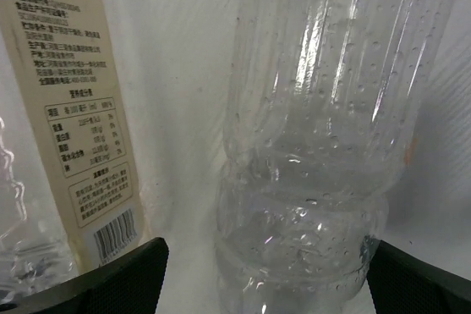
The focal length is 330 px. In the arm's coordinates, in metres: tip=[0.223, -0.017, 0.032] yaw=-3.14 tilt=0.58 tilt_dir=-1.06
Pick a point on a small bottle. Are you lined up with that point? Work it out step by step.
Small bottle: at (331, 64)
Going straight down, the gripper lands at: (264, 237)
Error right in the picture ≈ 0.022 m
Error up in the picture ≈ 0.073 m
Picture right, in the arm's axes = (cos(yaw), sin(yaw)) = (cos(-3.14), sin(-3.14)) = (-1.000, -0.002)
Picture up, in the arm's axes = (-sin(yaw), cos(yaw)) = (0.002, -1.000)
Move = error right · picture right + error up · picture up = 0.022 · (-1.000, -0.002) + 0.073 · (0.002, -1.000) = (-0.022, -0.073) m
Target = tip + move = (0.223, -0.017) + (-0.022, -0.073) = (0.201, -0.090) m
Distance to move = √((-0.022)² + (-0.073)²) = 0.076 m
Lined up (within 0.02 m)? 0.076 ≥ 0.02, so no
